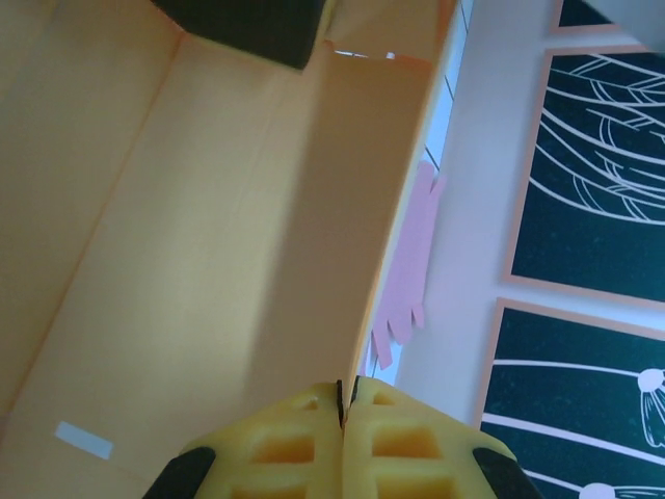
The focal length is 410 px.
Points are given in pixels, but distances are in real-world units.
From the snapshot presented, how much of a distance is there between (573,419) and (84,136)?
563mm

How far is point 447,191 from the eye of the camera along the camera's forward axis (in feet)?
1.911

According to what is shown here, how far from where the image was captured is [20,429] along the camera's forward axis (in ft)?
0.443

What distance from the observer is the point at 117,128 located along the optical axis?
139 millimetres

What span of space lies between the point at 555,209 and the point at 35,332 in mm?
557

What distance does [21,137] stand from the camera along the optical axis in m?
0.116

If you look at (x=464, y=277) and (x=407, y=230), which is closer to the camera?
(x=407, y=230)

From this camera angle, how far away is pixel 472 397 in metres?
0.533

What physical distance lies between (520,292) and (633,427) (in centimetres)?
19.0

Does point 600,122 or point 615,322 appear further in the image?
point 600,122

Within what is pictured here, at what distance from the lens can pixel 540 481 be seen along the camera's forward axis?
49.0 cm

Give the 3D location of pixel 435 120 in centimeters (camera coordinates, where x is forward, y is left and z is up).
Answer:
(49.8, -12.6, 16.3)

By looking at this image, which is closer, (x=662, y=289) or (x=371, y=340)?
(x=371, y=340)

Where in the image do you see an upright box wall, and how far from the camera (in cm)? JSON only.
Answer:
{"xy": [208, 208], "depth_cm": 14.6}

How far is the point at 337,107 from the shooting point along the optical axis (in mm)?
153

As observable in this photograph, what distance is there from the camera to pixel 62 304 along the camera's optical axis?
137mm

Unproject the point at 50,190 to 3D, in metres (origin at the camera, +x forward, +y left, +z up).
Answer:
(0.123, 0.085, 0.019)

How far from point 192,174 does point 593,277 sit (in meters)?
0.513
